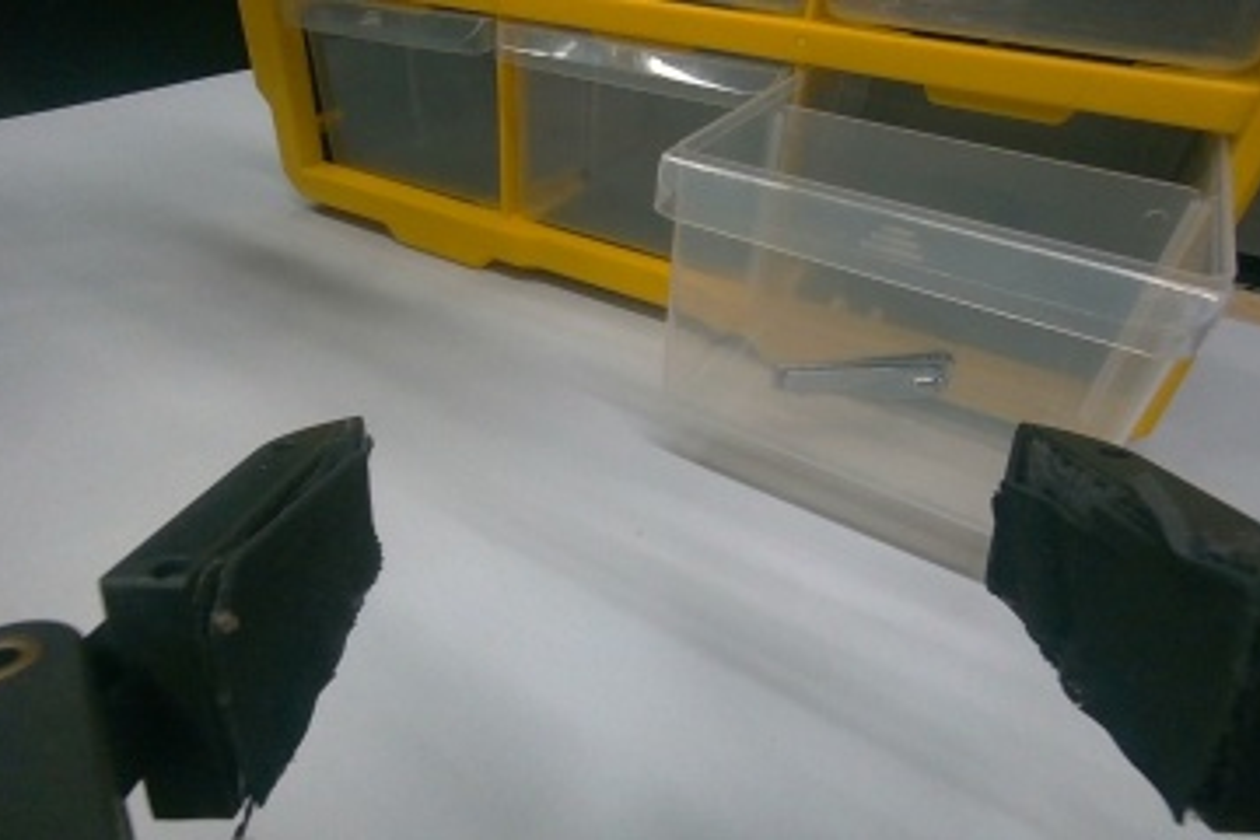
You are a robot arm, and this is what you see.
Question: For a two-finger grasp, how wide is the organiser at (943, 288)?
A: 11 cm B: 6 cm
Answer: A

